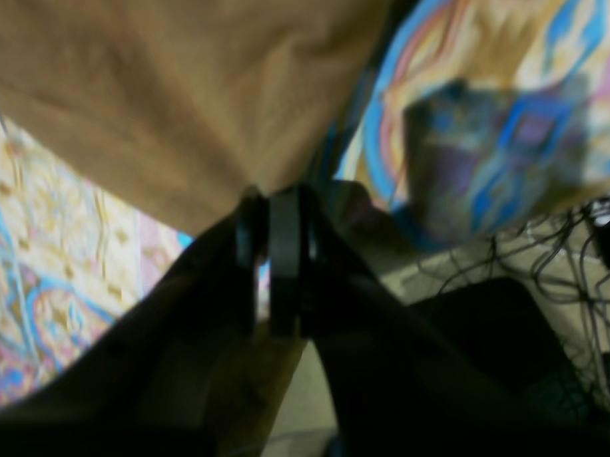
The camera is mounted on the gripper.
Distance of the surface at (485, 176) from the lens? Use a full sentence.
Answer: The range from the camera to the surface at (485, 176) is 11.2 cm.
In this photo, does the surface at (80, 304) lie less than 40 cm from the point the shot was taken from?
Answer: Yes.
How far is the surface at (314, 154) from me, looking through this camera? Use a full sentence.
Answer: By my estimate, the surface at (314, 154) is 11.4 cm from the camera.
